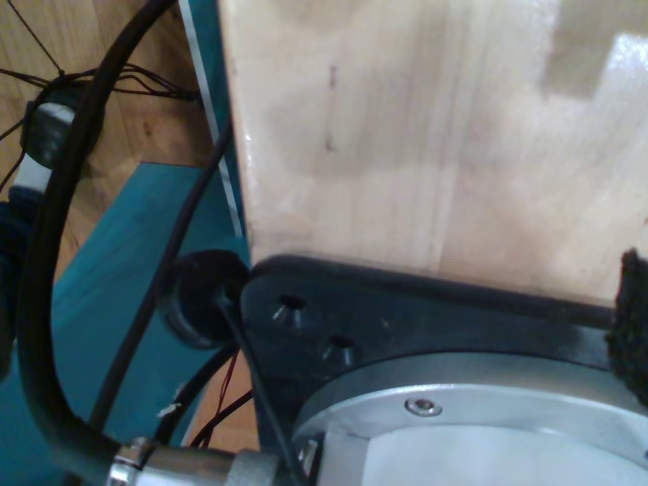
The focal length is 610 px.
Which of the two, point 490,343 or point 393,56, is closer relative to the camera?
point 393,56

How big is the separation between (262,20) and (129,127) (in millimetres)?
1049

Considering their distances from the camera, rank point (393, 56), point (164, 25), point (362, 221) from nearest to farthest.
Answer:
point (393, 56) → point (362, 221) → point (164, 25)

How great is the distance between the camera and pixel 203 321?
0.145 meters

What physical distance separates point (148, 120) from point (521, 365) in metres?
1.016

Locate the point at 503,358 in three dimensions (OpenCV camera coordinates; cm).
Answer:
(3.9, 2.4, 13.2)

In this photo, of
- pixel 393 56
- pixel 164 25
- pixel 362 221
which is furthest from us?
pixel 164 25

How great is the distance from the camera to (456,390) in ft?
0.442

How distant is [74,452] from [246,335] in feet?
0.190

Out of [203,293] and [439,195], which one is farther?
[203,293]

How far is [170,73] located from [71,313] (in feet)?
1.290

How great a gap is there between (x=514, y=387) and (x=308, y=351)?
4.8 centimetres

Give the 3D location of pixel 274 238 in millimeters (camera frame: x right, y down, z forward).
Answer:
(-10, -2, 131)

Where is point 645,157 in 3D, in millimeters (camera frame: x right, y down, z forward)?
(52, -14, 99)

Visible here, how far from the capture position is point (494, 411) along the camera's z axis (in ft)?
0.451

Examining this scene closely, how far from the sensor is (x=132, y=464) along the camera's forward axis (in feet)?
0.510

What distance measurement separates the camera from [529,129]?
0.100 m

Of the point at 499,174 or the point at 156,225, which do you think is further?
the point at 156,225

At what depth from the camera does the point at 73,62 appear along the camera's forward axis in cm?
96.1

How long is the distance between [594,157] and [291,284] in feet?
0.208

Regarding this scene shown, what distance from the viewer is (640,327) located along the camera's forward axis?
122 mm

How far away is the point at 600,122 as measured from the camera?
9.6 centimetres

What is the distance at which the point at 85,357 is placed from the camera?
0.865 meters
